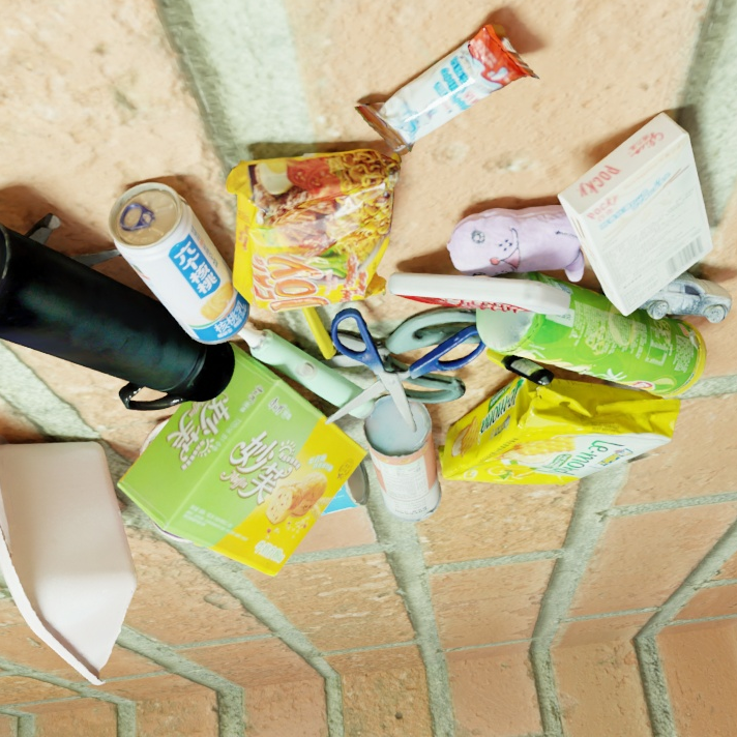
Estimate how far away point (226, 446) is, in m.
0.835
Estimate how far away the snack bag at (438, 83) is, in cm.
54.3
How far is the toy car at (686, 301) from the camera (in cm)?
77.8
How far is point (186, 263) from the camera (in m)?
0.625
